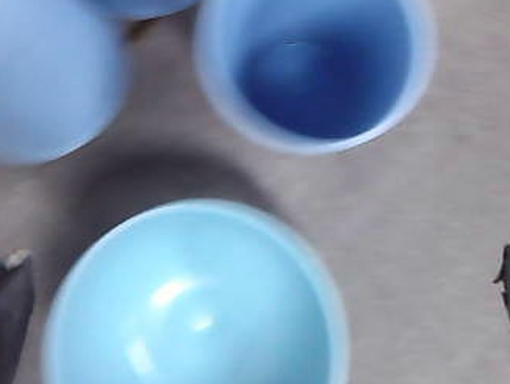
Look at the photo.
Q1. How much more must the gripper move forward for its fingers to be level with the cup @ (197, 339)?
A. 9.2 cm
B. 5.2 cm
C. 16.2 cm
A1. C.

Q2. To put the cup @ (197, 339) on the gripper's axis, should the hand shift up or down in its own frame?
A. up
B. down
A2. B.

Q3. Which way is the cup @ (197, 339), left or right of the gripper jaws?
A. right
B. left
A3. B.

